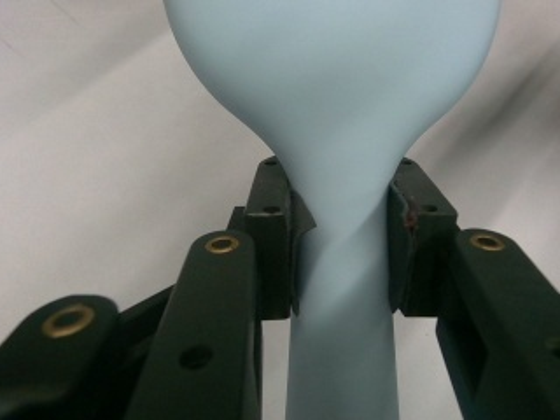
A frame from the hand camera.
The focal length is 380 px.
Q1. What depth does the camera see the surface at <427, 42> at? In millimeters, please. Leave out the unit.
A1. 68

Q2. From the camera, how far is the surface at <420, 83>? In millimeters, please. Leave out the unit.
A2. 72

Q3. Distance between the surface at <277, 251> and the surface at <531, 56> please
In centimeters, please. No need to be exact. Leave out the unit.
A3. 22

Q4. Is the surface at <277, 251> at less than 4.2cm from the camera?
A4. No.

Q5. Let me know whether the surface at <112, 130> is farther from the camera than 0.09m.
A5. Yes.

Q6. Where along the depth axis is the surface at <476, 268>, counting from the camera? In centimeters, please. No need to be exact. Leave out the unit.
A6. 6

